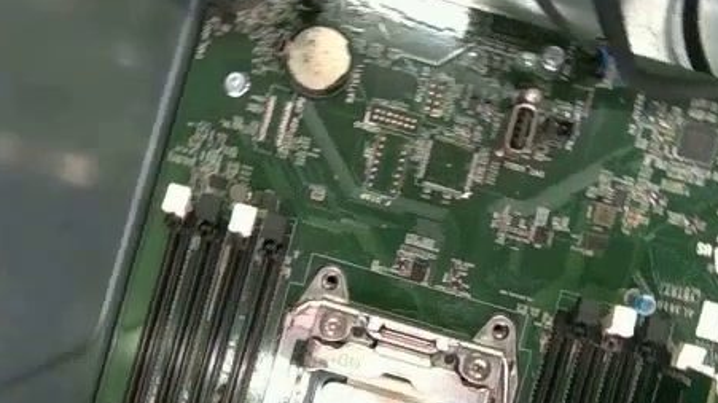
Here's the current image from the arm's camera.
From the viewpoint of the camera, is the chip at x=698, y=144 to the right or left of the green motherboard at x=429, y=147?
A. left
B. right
B
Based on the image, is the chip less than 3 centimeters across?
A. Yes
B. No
A
